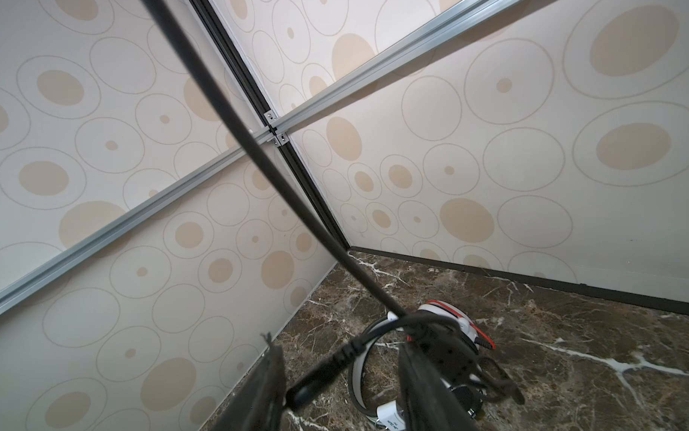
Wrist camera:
the surface at (120, 424) depth (from camera) = 52.6 centimetres
distance from the surface at (486, 14) to the surface at (638, 151) = 23.4 centimetres
depth order the surface at (638, 151) vs the surface at (156, 387) - farther = the surface at (156, 387)
depth at the surface at (486, 14) = 27.8 centimetres
